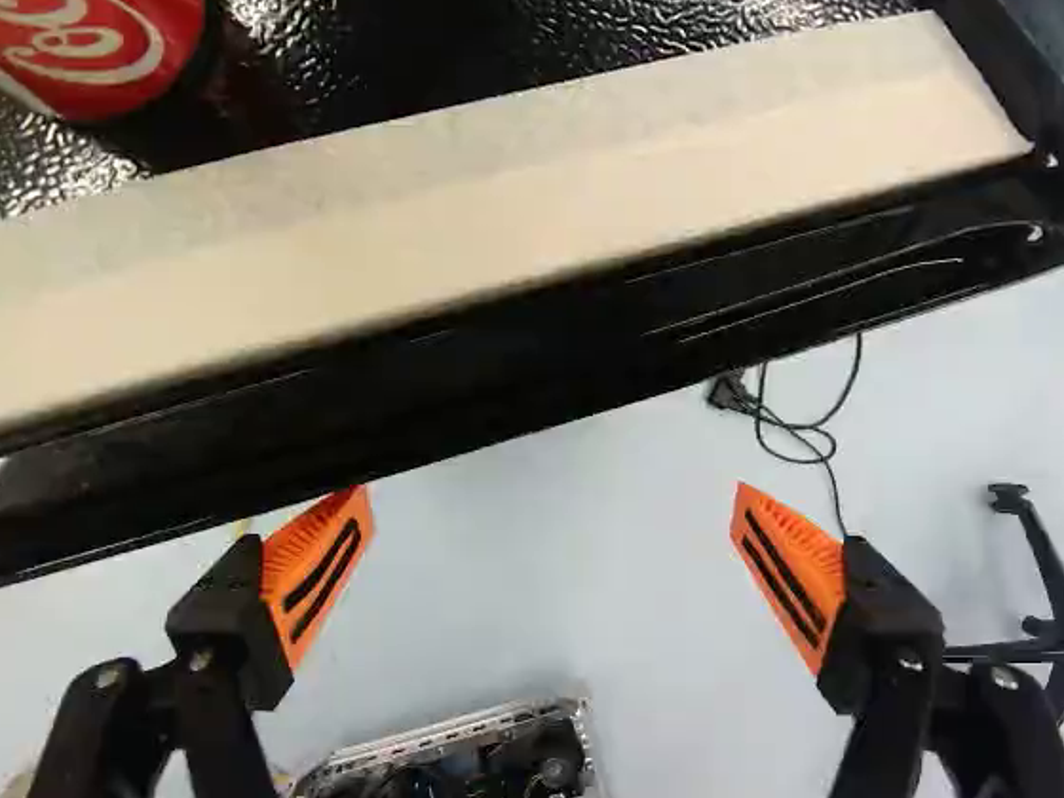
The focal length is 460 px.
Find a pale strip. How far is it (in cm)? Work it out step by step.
Location: (263, 253)
Edges: (428, 115), (476, 297)
Apparent size = sqrt((476 - 428)^2 + (297 - 115)^2) = 188 px
True size: about 5.1 cm
Depth = focal length * true size / apparent size = 460 * 5.1 / 188 = 12.5 cm
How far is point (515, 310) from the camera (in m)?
0.13
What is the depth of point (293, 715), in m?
0.87
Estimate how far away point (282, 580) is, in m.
0.12
